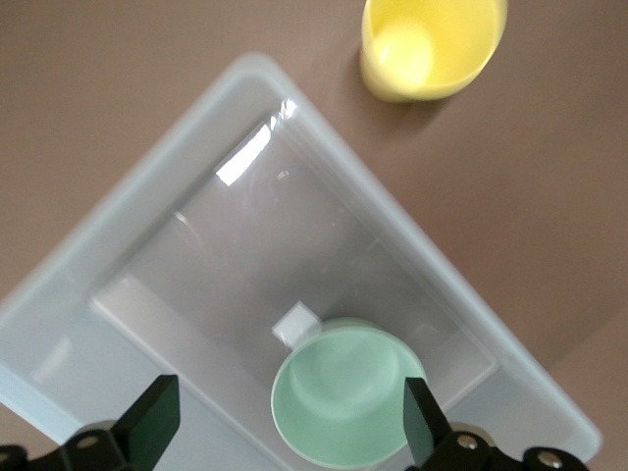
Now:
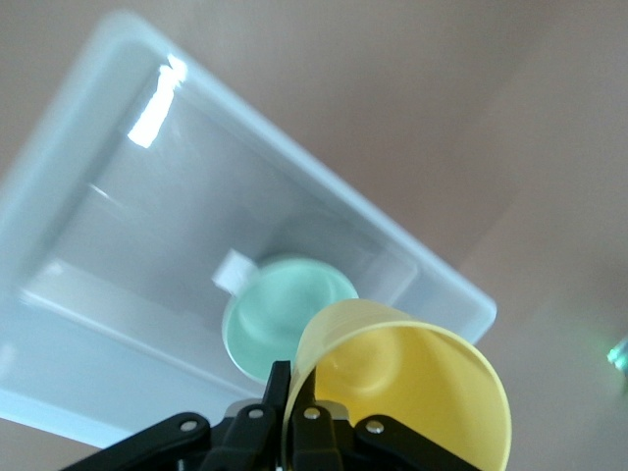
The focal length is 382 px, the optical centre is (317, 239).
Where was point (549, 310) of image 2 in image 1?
out of view
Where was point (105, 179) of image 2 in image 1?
[190, 208]
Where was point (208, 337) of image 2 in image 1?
[253, 388]
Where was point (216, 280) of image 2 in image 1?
[275, 329]
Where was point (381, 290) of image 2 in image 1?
[449, 380]
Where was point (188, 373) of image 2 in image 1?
[224, 422]
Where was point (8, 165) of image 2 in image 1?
[113, 178]
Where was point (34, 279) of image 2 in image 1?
[105, 290]
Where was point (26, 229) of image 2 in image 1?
[112, 241]
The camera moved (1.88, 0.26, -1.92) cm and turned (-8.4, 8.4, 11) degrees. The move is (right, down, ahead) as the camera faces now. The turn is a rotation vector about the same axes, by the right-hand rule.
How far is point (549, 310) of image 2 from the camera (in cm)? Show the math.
Match in image 1: out of view, so can't triangulate
Estimated depth ~ 45.8 cm
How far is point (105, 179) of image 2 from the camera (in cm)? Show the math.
Match in image 1: (190, 208)
Lens distortion: small
Corrected for the turn = (190, 208) rotated by (8.4, -8.4, -11) degrees = (112, 180)
Shift in x = 112 - 105 = 7 px, too small to triangulate
Estimated depth ~ 29.6 cm
